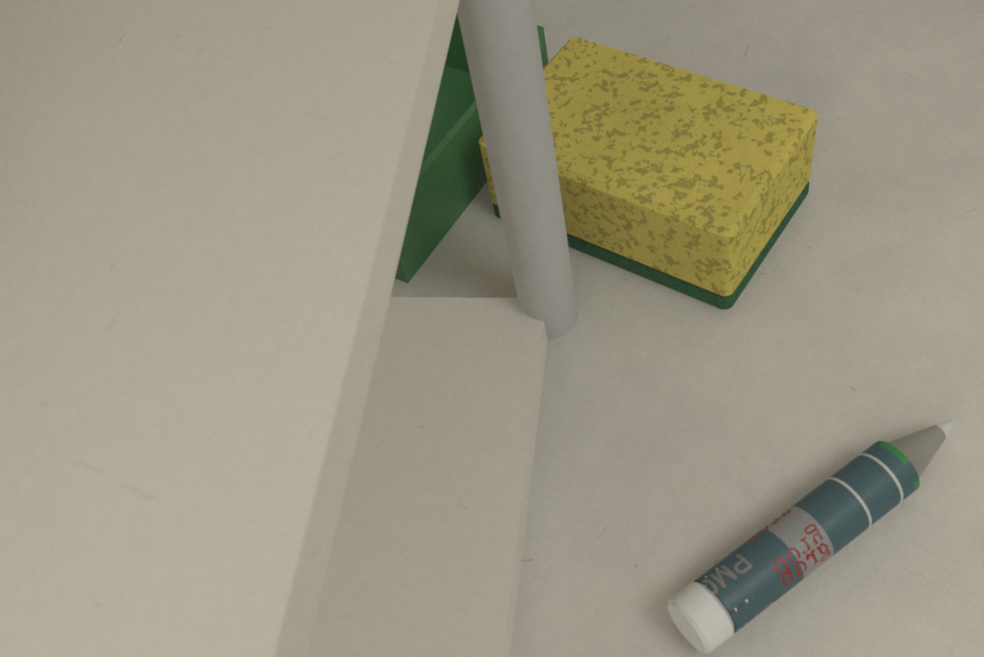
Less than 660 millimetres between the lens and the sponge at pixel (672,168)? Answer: yes
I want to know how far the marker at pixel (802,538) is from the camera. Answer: Along the camera's viewing axis, the marker at pixel (802,538) is 268 millimetres out.
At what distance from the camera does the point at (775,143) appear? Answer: The point at (775,143) is at a depth of 323 millimetres.
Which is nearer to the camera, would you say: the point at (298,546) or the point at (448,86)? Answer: Weighing the point at (298,546) against the point at (448,86) for camera distance, the nearer is the point at (298,546).
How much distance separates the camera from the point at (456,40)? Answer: Seen from the camera, the point at (456,40) lies at a depth of 408 millimetres.
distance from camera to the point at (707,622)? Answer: The z-distance from the camera to the point at (707,622) is 260 millimetres.
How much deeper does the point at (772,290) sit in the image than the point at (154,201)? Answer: The camera's distance to the point at (772,290) is greater than its distance to the point at (154,201) by 161 millimetres.
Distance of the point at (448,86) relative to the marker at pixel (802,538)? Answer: The direct distance between the marker at pixel (802,538) and the point at (448,86) works out to 230 millimetres.
